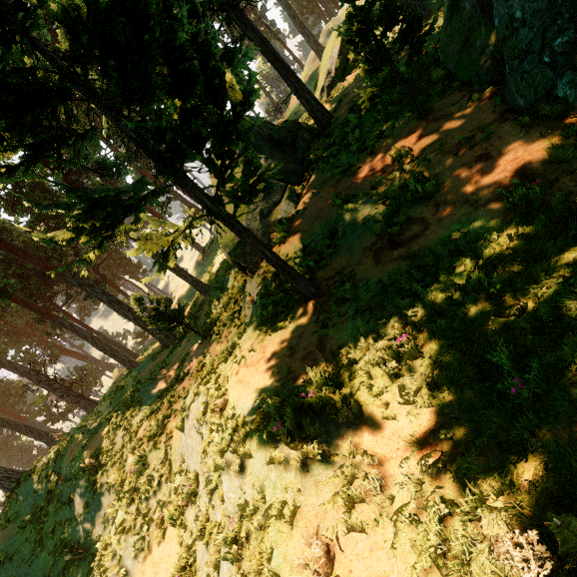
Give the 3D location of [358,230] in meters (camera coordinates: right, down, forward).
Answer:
(1.64, -1.34, 7.42)

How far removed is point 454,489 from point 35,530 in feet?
64.1

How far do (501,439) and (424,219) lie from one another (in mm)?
4249

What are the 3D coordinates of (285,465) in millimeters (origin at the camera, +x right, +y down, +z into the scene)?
(-42, 2288, 4046)

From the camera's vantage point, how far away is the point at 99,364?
6272 cm

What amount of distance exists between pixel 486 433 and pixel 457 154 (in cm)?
543

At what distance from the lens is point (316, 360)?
584 centimetres

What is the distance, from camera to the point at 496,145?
18.7 ft

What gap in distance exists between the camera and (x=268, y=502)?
3927mm

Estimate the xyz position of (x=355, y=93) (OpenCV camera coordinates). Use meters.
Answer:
(2.41, -6.94, 11.58)

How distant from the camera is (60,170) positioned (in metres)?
5.66

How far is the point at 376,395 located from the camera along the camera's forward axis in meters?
4.34

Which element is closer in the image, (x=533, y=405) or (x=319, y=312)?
(x=533, y=405)

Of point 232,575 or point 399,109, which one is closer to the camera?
point 232,575

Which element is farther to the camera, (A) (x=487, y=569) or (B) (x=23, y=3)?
(B) (x=23, y=3)

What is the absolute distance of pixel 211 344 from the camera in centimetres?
1359

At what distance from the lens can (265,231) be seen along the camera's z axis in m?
9.86

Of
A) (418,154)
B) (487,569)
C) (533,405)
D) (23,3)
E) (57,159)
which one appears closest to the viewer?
(487,569)

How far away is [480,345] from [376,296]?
7.41 feet

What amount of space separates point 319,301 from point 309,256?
5.44 feet

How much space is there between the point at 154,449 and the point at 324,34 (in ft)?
151

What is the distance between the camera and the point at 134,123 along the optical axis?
4.32 m

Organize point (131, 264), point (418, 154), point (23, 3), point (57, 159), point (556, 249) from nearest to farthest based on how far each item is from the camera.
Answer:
point (556, 249) → point (23, 3) → point (57, 159) → point (418, 154) → point (131, 264)
